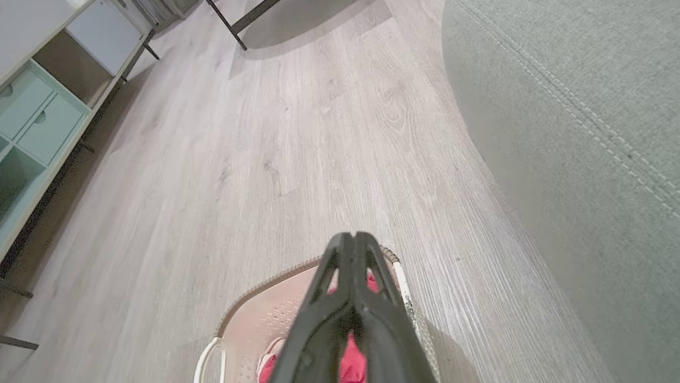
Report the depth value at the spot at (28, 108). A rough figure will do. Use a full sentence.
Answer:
Relative to the camera, the spot at (28, 108) sits at a depth of 1.6 m.
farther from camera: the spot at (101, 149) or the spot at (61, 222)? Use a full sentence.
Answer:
For the spot at (101, 149) versus the spot at (61, 222), the deeper object is the spot at (101, 149).
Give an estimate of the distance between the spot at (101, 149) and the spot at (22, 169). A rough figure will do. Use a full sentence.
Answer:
In the real scene, the spot at (101, 149) and the spot at (22, 169) are separated by 0.4 m, point to point.
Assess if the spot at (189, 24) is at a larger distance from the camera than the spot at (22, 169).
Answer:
yes
